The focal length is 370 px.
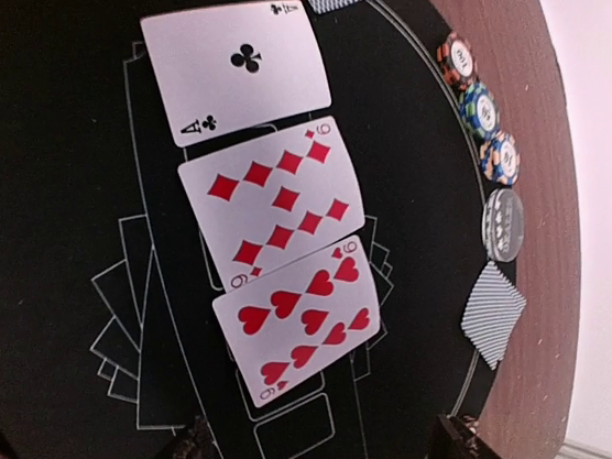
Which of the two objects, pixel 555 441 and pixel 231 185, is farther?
pixel 555 441

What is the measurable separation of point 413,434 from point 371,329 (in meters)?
0.10

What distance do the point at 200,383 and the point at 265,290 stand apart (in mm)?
53

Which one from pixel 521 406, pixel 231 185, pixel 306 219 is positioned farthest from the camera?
pixel 521 406

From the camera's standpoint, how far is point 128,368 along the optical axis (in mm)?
137

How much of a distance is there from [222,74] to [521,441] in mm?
503

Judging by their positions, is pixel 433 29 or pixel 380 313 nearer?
pixel 380 313

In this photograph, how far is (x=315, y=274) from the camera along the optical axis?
18.3 cm

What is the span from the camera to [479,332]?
26.5 centimetres

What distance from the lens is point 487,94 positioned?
24.6cm

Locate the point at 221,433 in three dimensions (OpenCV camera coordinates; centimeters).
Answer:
(-4.1, 9.8, 15.9)

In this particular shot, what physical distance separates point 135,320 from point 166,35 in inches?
4.77

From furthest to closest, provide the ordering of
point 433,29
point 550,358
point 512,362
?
point 550,358 → point 512,362 → point 433,29

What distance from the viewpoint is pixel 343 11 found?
0.19 metres

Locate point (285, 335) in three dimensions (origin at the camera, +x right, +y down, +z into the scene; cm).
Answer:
(-1.0, 5.0, 17.3)

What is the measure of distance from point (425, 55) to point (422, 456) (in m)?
0.30

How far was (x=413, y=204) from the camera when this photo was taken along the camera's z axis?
222mm

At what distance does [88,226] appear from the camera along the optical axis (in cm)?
12.9

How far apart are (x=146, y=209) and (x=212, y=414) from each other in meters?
0.10

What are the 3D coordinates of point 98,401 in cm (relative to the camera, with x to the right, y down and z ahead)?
(-8.8, 7.1, 12.9)

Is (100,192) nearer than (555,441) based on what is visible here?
Yes

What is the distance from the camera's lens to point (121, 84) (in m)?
0.13

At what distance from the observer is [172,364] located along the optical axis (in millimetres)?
147
